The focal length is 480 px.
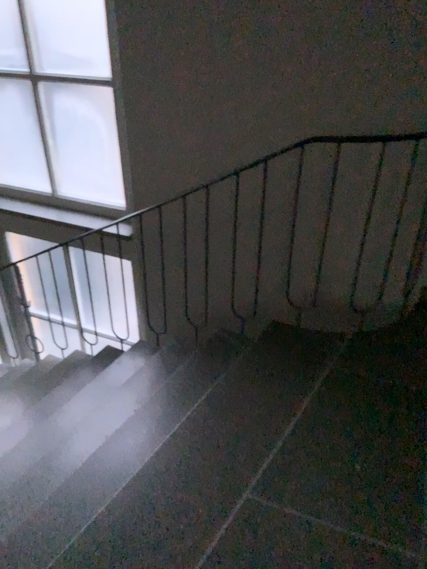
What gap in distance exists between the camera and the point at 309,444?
1.72 metres

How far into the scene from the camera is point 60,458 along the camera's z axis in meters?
2.05

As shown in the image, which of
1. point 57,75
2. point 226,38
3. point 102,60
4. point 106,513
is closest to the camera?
point 106,513

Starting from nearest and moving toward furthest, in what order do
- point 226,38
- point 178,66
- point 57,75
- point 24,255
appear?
1. point 226,38
2. point 178,66
3. point 57,75
4. point 24,255

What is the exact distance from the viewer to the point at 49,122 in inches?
127

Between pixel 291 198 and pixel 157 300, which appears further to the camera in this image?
pixel 157 300

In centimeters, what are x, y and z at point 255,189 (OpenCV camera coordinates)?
(24, -49, 260)

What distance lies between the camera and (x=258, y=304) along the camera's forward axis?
2.91 metres

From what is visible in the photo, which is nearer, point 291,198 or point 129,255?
point 291,198

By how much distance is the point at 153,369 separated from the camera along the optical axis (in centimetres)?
248

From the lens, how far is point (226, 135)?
2512mm

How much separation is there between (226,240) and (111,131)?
107 cm

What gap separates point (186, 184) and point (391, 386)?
61.2 inches

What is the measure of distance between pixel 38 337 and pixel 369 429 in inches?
124

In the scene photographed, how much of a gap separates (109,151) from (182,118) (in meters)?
0.78

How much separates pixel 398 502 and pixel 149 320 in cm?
199

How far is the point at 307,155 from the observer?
2.34 metres

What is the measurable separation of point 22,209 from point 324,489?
9.42 ft

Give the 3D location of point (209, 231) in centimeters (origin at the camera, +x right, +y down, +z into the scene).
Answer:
(-2, -28, 282)

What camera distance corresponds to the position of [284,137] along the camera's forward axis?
2395mm

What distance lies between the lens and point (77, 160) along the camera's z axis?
3.30m

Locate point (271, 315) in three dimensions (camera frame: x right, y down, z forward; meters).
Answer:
(0.36, 0.23, 2.91)

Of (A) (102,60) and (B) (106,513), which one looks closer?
(B) (106,513)
